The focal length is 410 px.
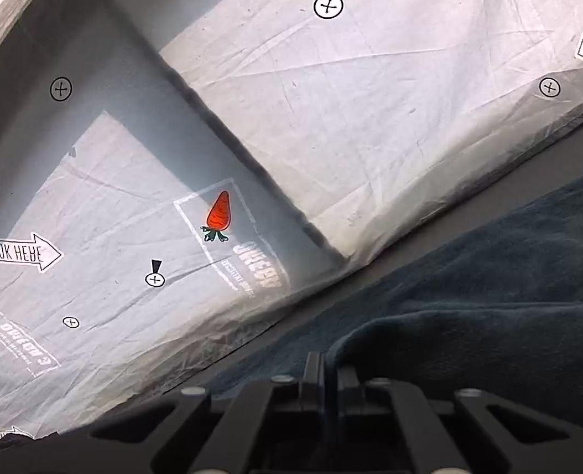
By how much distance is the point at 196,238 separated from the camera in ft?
1.90

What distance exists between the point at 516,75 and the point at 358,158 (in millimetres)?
245

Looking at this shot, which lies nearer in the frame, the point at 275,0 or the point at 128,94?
the point at 275,0

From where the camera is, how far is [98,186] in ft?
1.71

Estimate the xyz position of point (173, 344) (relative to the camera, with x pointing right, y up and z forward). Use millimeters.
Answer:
(-208, -182, 684)

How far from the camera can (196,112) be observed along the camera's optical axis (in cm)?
46.9

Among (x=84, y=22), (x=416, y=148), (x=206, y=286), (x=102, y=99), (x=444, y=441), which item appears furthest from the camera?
(x=206, y=286)

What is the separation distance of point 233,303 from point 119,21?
1.439ft

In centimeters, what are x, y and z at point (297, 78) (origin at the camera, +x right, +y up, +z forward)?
(0.4, 18.0, 45.0)

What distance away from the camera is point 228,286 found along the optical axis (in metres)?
0.63

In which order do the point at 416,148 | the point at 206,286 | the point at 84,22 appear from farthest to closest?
the point at 206,286 → the point at 416,148 → the point at 84,22

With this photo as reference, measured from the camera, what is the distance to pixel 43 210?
1.755 ft

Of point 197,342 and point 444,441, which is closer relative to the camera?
point 444,441

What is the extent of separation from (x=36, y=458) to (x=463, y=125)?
1.807 ft

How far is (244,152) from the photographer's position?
0.50m

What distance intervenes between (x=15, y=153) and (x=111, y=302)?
28.6 cm

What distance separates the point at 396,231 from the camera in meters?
0.52

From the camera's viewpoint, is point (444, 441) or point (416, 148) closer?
point (444, 441)

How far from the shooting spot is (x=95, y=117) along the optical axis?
46.4 centimetres

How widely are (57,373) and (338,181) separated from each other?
669 millimetres

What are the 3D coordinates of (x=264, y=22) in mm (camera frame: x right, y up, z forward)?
(-34, 235, 412)

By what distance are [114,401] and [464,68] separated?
0.86m

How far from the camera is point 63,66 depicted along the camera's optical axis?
0.42 m
